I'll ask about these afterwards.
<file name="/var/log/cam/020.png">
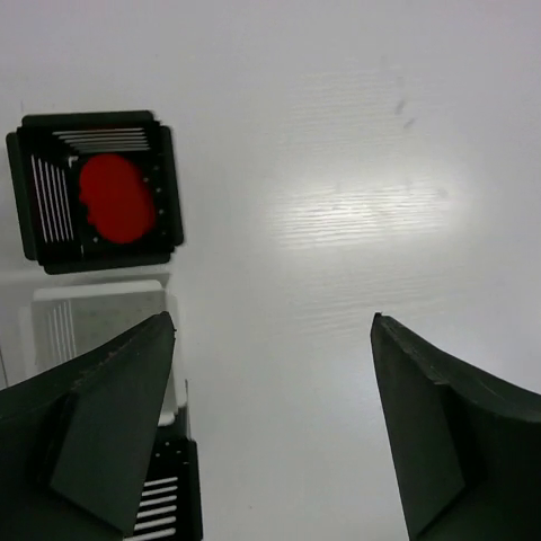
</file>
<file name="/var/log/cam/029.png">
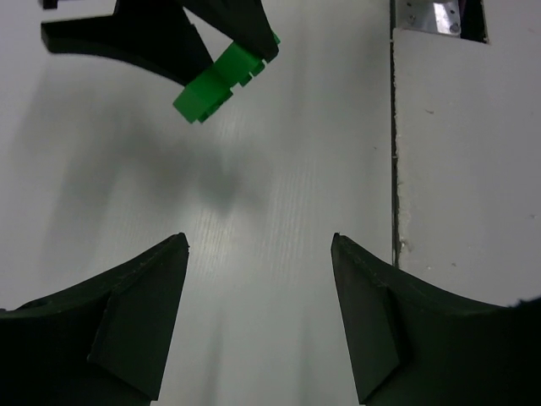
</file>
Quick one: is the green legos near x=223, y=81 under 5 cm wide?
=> yes
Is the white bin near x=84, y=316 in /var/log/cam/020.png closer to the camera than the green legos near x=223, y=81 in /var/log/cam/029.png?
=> no
